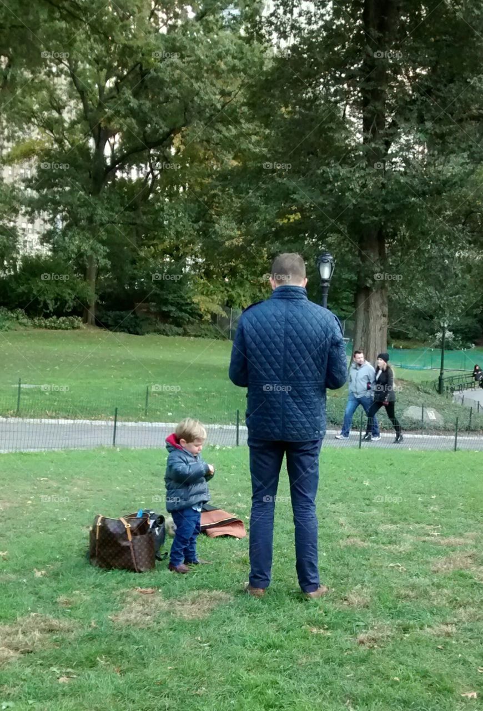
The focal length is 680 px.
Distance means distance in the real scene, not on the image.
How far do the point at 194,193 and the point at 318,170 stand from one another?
50.3 ft

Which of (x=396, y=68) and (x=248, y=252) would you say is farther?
(x=248, y=252)

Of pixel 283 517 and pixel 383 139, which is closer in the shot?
pixel 283 517

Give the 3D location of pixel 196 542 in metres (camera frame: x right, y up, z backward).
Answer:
(-0.37, -1.52, -5.52)

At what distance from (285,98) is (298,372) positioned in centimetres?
1872

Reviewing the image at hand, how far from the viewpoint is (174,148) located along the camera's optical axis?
40.5 m

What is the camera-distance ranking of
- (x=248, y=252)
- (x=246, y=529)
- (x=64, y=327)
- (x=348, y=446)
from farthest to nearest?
(x=64, y=327)
(x=248, y=252)
(x=348, y=446)
(x=246, y=529)

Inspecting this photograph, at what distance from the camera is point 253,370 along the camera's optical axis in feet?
14.4

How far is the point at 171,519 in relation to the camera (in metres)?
6.16

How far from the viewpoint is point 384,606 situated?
4.27 metres

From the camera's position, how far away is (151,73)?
108 ft

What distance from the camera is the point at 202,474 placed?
5.04 meters

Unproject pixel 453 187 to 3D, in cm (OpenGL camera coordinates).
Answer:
(586, 463, -1870)

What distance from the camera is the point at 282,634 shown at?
377cm

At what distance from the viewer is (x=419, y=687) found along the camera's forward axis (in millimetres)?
3209

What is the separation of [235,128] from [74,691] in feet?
106

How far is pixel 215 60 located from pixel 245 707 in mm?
31355

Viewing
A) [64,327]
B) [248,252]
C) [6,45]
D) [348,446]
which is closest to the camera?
[348,446]

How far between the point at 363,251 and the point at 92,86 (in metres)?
23.6

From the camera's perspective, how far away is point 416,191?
18.7m

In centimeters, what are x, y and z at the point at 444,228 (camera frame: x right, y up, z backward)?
(634, 395, -2111)

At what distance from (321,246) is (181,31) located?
15.1 meters

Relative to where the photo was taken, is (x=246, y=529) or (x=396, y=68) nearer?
(x=246, y=529)
